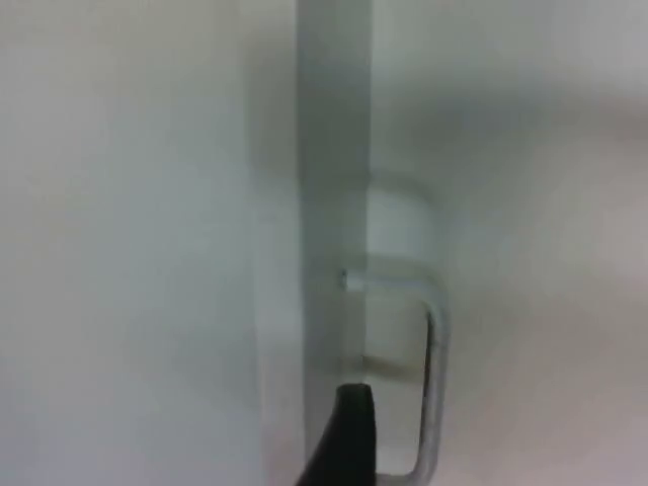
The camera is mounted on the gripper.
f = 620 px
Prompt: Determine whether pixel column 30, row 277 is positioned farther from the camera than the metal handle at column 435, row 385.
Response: Yes

